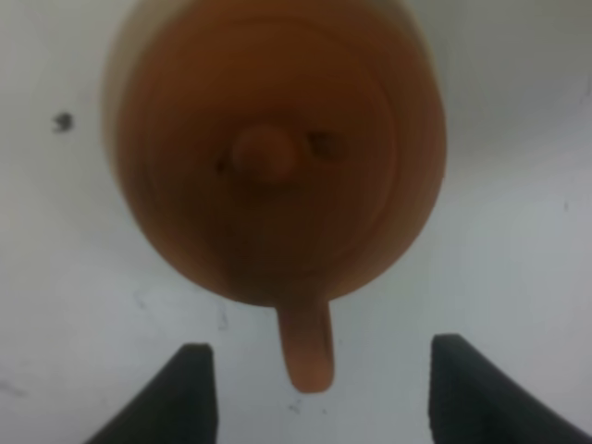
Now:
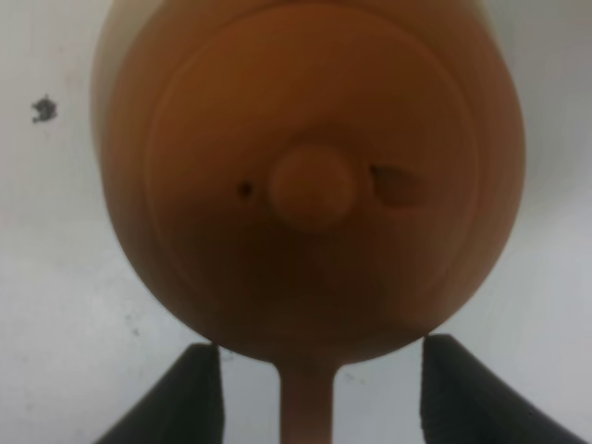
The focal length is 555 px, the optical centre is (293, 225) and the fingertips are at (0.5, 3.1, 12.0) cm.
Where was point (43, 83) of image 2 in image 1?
[60, 99]
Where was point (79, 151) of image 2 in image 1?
[93, 155]
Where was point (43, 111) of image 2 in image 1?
[62, 123]
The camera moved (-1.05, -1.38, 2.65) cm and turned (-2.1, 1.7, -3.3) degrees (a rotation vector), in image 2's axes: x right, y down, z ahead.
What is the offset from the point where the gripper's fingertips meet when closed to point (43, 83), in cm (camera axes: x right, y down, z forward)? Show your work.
Same point in image 1: (60, 99)
Lens distortion: small
Without the rotation = (60, 99) rotated by (2.1, -1.7, 3.3) degrees = (46, 62)
Disparity in y = 62 - 83 = -21 px
Pixels from centre = 62 - 225 = -163 px
Depth = (focal length · move down - pixels from centre · move ahead) / disparity = (555 · (-1.38) - (-163) · 2.65) / (-21) = (-765.9 - (-431.95)) / (-21) = -333.95 / (-21) = 15.9 cm
Right of the camera = (x - centre x) · depth / focal length = (43 - 293) · 15.9 / 555 = -7.2 cm
Down from the camera = (y - centre y) · depth / focal length = (83 - 225) · 15.9 / 555 = -4.1 cm
From the fingertips = (right, down, depth) - fingertips = (-7.2, -4.1, 15.9) - (0.5, 3.1, 12.0) = (-7.7, -7.2, 3.9) cm
Would closing now pinch that exact spot? no
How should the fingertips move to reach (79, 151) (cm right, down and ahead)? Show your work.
Same point in image 1: (93, 155)
Lens distortion: small
Without the rotation = (93, 155) rotated by (2.1, -1.7, 3.3) degrees = (78, 121)
Disparity in y = 121 - 151 = -30 px
Pixels from centre = 121 - 225 = -104 px
Depth = (focal length · move down - pixels from centre · move ahead) / disparity = (555 · (-1.38) - (-104) · 2.65) / (-30) = (-765.9 - (-275.6)) / (-30) = -490.3 / (-30) = 16.3 cm
Right of the camera = (x - centre x) · depth / focal length = (79 - 293) · 16.3 / 555 = -6.3 cm
Down from the camera = (y - centre y) · depth / focal length = (151 - 225) · 16.3 / 555 = -2.2 cm
From the fingertips = (right, down, depth) - fingertips = (-6.3, -2.2, 16.3) - (0.5, 3.1, 12.0) = (-6.8, -5.3, 4.3) cm
Would closing now pinch that exact spot? no
